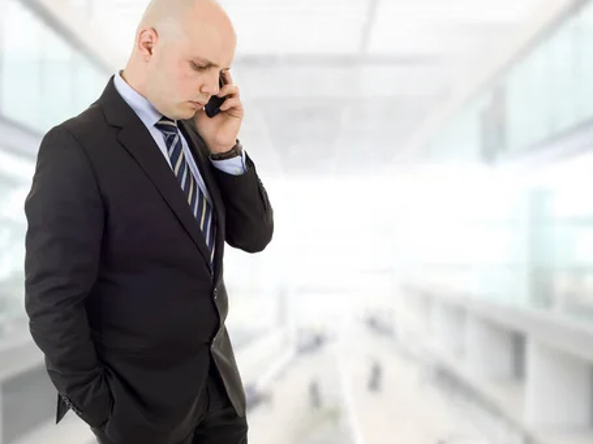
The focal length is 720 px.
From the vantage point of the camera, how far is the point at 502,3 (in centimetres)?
431

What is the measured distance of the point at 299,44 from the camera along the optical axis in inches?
183

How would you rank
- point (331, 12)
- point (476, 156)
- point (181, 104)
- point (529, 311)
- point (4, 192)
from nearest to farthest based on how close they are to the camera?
point (181, 104) < point (4, 192) < point (331, 12) < point (529, 311) < point (476, 156)

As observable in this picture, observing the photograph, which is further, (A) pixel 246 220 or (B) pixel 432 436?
(B) pixel 432 436

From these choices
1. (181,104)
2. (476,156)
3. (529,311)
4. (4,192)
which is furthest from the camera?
(476,156)

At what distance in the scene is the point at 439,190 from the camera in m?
8.22

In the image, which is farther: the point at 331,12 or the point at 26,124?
the point at 331,12

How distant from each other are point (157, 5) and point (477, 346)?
24.9ft

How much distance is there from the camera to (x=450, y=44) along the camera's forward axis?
493 centimetres

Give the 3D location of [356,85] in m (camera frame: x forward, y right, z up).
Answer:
(5.32, 0.45, 1.02)

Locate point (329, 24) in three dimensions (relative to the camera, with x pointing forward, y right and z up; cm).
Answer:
(430, 20, 119)

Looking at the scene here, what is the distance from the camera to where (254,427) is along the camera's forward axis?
6.35 meters

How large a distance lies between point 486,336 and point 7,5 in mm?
6477

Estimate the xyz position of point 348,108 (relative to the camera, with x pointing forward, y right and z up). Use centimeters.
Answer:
(562, 41, 89)

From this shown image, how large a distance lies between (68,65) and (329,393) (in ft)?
17.7

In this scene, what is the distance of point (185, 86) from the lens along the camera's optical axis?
112 centimetres

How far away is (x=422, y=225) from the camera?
8.79 m

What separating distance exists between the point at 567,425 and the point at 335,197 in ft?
8.97

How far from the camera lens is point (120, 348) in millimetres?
1122

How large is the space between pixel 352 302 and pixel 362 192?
4.53 feet

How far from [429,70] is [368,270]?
11.2 ft

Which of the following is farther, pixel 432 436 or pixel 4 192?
pixel 432 436

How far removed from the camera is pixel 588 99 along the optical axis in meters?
3.96
